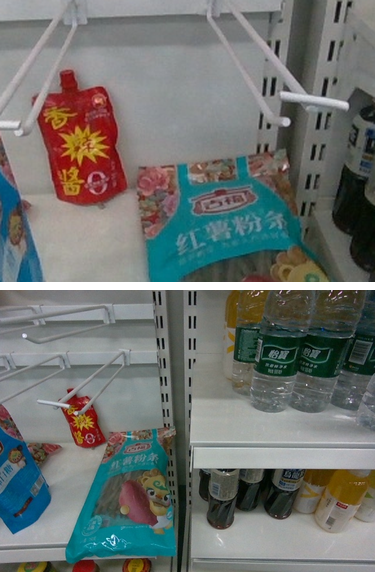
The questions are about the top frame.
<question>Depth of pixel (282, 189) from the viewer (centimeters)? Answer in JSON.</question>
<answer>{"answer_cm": 64.5}</answer>
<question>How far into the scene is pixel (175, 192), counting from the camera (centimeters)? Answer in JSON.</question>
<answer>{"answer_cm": 65.4}</answer>
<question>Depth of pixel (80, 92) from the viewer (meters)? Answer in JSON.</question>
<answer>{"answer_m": 0.618}</answer>
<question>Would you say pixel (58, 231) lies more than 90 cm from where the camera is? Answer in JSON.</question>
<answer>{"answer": false}</answer>
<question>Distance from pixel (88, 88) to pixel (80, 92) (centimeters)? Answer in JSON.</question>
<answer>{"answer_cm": 1.0}</answer>
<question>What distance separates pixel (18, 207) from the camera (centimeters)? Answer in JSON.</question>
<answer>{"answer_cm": 43.7}</answer>
